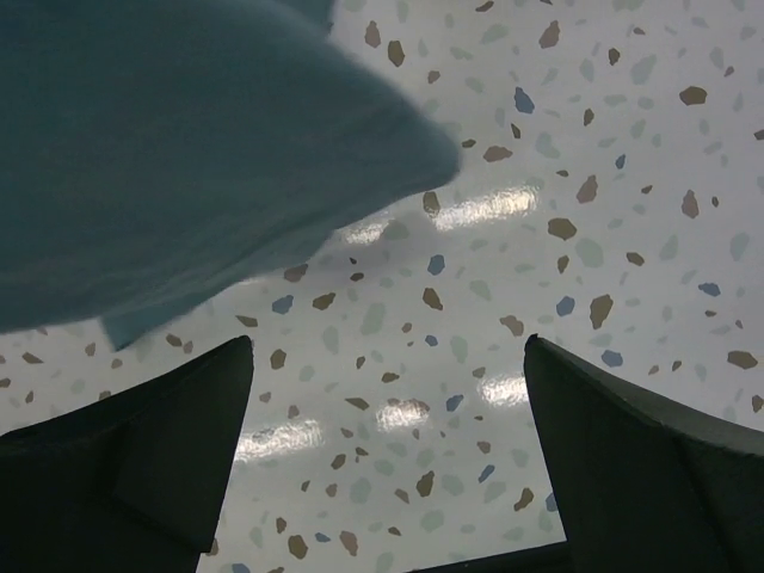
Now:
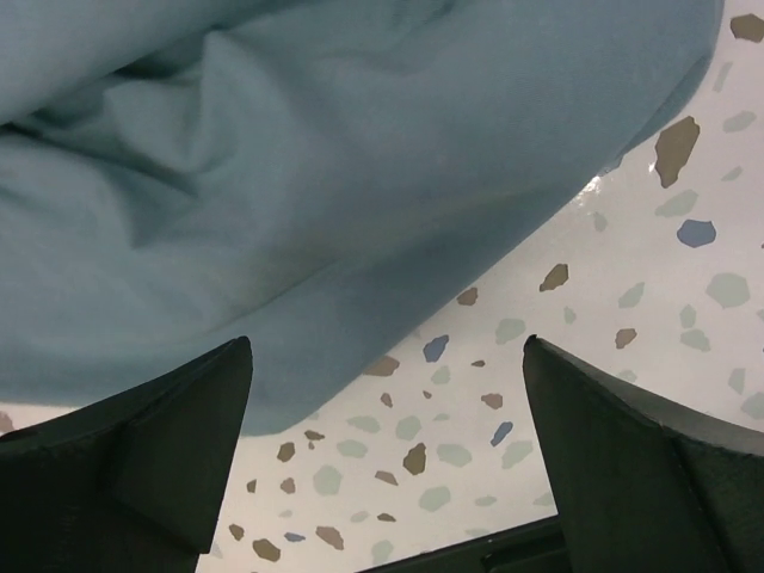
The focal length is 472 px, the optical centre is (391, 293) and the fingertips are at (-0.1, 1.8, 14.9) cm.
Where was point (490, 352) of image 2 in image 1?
[486, 411]
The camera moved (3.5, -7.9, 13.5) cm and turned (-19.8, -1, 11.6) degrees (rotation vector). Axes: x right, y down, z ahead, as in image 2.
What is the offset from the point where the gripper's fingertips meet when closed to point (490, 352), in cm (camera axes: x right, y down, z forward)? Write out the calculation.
Match in image 1: (486, 411)
Lens distortion: small
With the camera's turn undone = (486, 411) rotated by (19.8, 1, -11.6) degrees = (498, 225)
Disparity in y = 225 - 352 = -127 px
Pixels from centre = 225 - 293 = -68 px
Depth = (focal length · move down - pixels from centre · move ahead) / disparity = (472 · (-7.9) - (-68) · 13.5) / (-127) = (-3728.8 - (-918)) / (-127) = -2810.8 / (-127) = 22.1 cm
Right of the camera = (x - centre x) · depth / focal length = (490 - 391) · 22.1 / 472 = 4.6 cm
Down from the camera = (y - centre y) · depth / focal length = (352 - 293) · 22.1 / 472 = 2.8 cm
Offset = (right, down, depth) - fingertips = (4.6, 2.8, 22.1) - (-0.1, 1.8, 14.9) = (4.7, 1.0, 7.2) cm
Between the fingers? no
